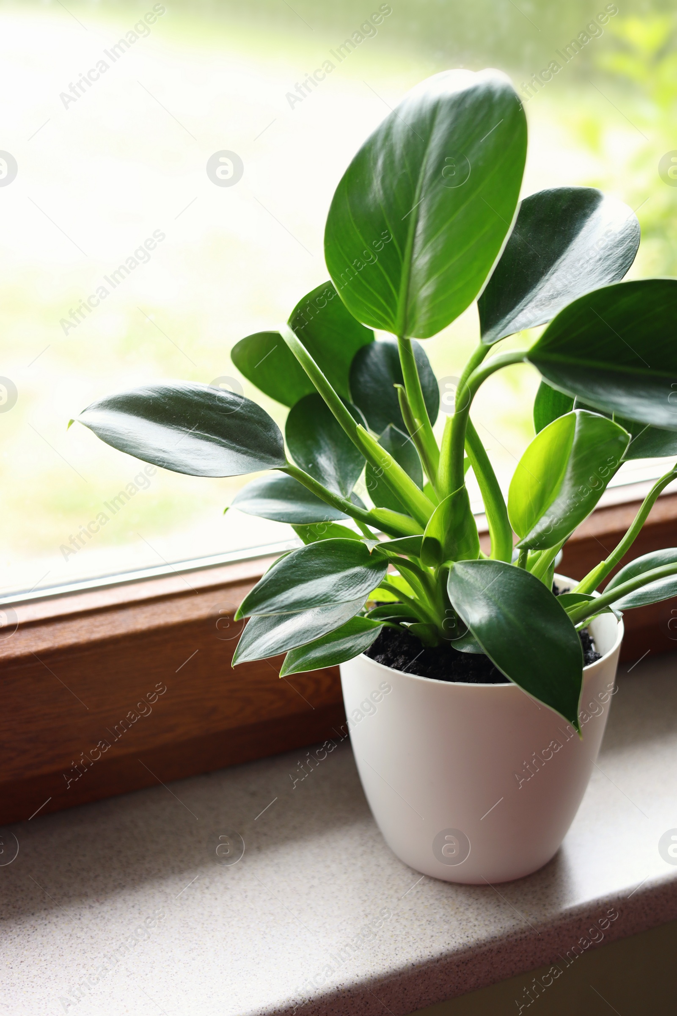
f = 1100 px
The camera sees the white ceramic pot at a depth of 21 inches.
The scene depth at the green stem located at x=362, y=436 is 21 inches.
The camera sees the pot rim at a depth of 21 inches.
The spot at x=120, y=431 lies at roughly 19 inches from the camera.
